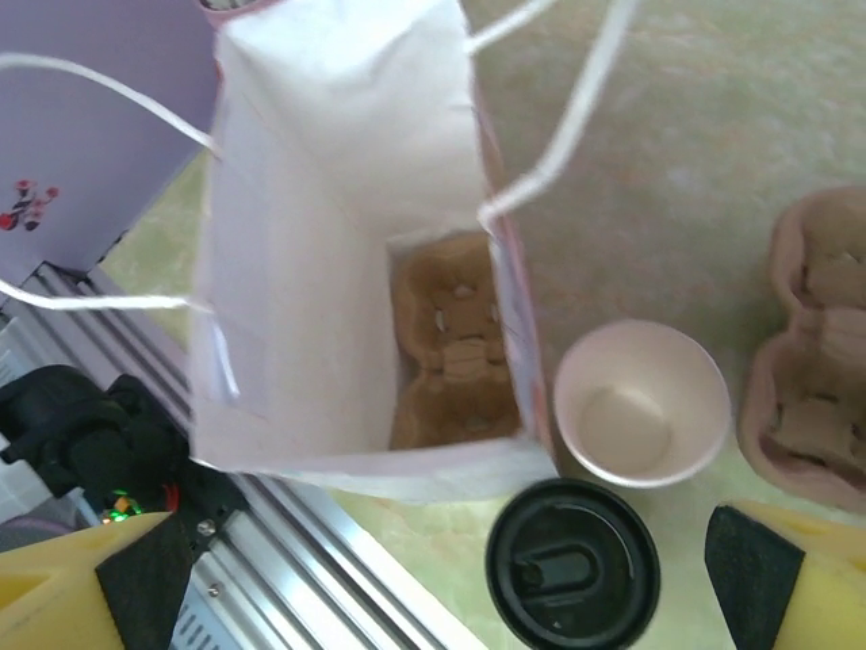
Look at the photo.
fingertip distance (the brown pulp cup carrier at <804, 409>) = 0.363 metres.
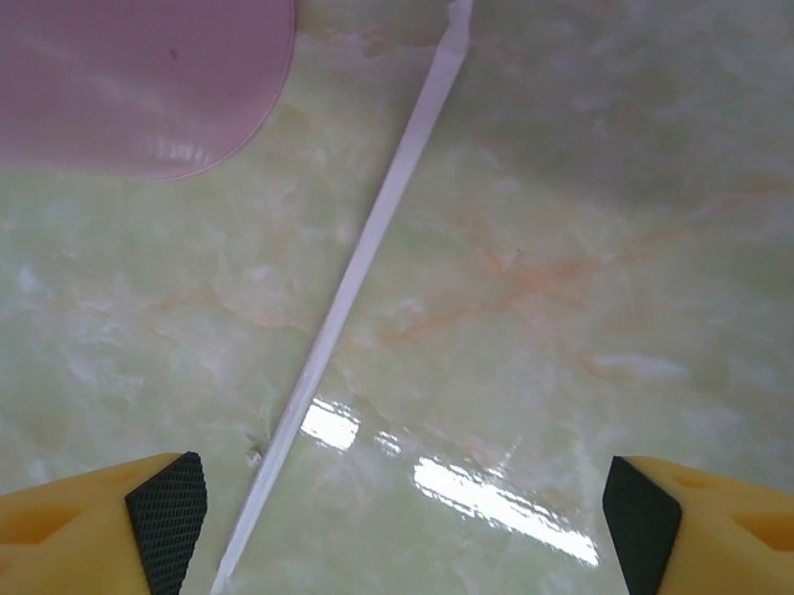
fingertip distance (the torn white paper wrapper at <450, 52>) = 0.122 metres.
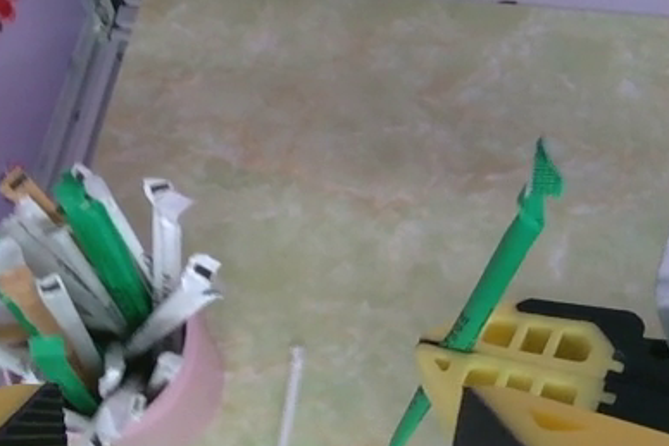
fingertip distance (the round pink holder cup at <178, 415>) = 0.325 metres.
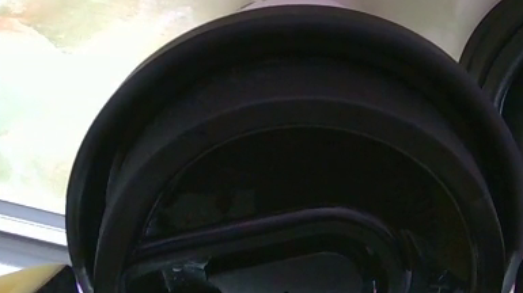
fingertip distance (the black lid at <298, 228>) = 0.015 metres.
